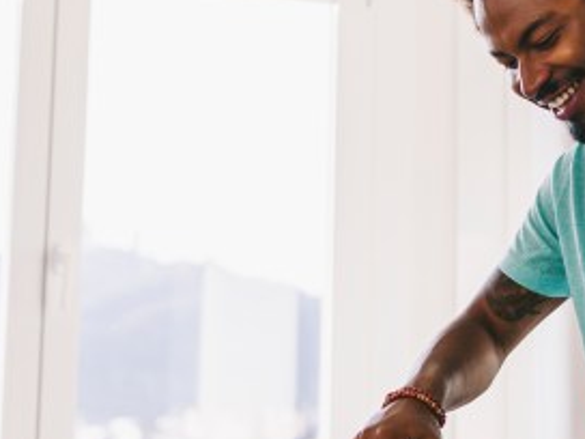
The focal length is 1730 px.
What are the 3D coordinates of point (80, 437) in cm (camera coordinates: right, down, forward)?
(-48, 50, 397)

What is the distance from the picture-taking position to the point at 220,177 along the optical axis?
13.7 ft

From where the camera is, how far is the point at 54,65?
13.1 ft

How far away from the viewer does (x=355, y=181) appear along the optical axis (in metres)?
4.17

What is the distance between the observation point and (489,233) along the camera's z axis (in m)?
4.16

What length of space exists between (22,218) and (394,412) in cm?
237

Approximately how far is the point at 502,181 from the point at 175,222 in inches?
31.4

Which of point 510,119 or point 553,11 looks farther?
point 510,119

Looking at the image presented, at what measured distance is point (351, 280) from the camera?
414 cm

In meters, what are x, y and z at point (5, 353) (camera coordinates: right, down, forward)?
(-0.64, 0.30, 3.92)

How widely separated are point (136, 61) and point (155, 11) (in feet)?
0.43

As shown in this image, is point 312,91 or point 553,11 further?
point 312,91

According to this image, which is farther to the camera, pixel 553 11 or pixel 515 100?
pixel 515 100

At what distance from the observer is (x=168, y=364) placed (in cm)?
406

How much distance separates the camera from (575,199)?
5.83 ft

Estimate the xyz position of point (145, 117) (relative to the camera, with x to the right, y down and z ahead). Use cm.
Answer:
(-35, -24, 411)

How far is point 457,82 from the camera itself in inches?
166

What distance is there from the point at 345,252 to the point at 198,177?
39 centimetres

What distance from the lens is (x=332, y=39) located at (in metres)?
4.22

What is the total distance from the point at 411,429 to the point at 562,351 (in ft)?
3.85

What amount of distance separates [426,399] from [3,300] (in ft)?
7.68
